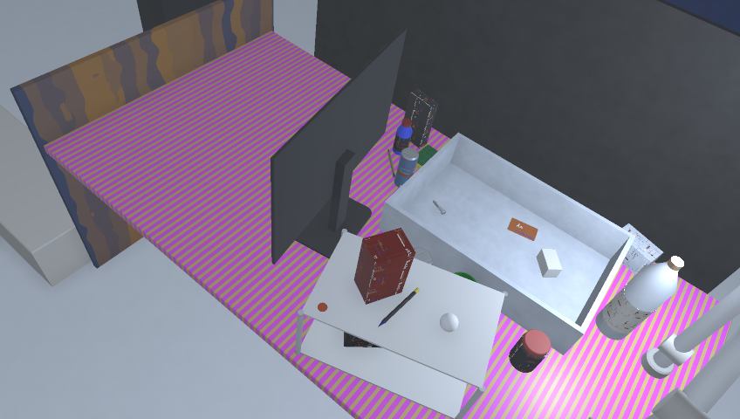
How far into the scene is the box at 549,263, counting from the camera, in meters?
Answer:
It's roughly 1.49 meters from the lens.
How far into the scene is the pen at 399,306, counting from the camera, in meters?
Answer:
It's roughly 1.15 meters from the lens.
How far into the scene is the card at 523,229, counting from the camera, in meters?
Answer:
It's roughly 1.61 meters from the lens.
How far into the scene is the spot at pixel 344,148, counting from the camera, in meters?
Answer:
It's roughly 1.31 meters from the lens.
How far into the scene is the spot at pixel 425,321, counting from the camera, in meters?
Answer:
It's roughly 1.14 meters from the lens.
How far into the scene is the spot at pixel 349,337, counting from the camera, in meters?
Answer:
It's roughly 1.25 meters from the lens.
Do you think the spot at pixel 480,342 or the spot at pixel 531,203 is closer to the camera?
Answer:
the spot at pixel 480,342
